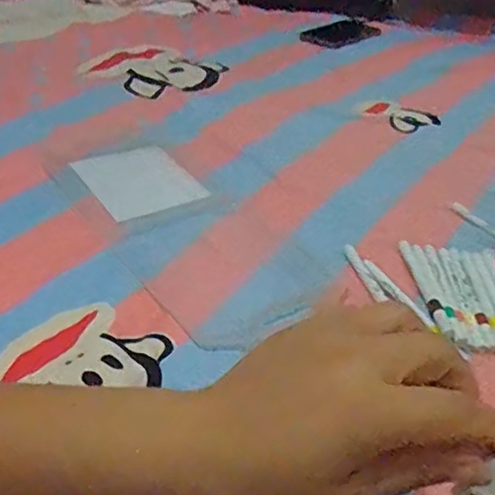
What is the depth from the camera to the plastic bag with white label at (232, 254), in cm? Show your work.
Opposite edges: (134, 270), (380, 148)
Physical size across the line of sight ≈ 24.8 cm
Apparent size = sqrt((380 - 134)^2 + (270 - 148)^2) = 275 px
Focal length ≈ 570 px
Distance = focal length * physical size / apparent size = 570 * 24.8 / 275 = 51.4 cm
